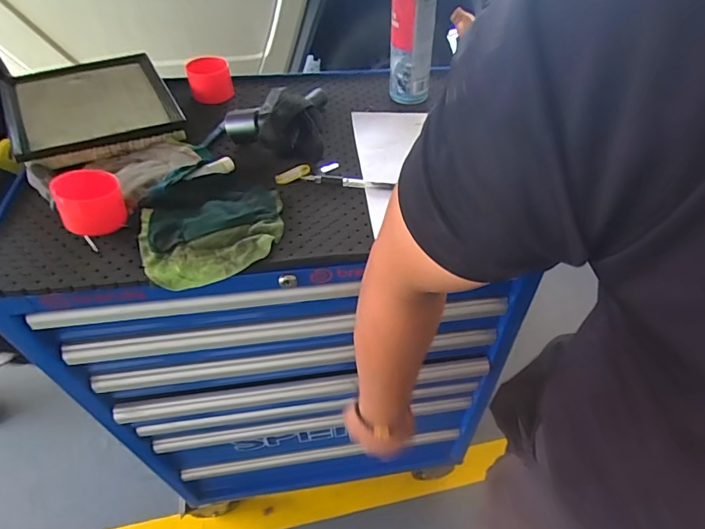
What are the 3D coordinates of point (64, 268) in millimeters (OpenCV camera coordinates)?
(-312, 7, 530)

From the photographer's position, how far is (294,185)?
0.617 metres

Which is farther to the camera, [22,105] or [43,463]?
[43,463]

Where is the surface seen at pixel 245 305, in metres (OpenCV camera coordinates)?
(-0.130, 0.052, 0.577)

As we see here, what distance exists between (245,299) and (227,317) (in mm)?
63

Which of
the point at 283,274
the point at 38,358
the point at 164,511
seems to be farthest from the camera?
the point at 164,511

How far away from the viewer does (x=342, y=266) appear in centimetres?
53.9

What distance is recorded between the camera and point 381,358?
1.512ft

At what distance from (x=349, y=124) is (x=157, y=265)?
0.352 m

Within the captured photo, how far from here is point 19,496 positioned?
4.339 ft

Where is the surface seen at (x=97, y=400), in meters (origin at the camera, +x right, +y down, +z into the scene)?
(-0.378, 0.205, 0.703)

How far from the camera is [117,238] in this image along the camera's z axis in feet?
1.850

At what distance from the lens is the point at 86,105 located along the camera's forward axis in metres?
0.731

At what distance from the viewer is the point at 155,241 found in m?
0.541

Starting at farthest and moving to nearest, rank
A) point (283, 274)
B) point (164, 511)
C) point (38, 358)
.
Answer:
point (164, 511), point (38, 358), point (283, 274)

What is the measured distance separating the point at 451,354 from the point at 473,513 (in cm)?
69.4

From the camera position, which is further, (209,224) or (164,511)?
(164,511)

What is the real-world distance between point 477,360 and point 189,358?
1.474 feet

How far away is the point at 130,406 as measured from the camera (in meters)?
0.716

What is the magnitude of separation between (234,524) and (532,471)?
96.6 cm

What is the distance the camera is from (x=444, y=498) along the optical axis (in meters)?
1.207

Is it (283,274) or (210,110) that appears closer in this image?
(283,274)
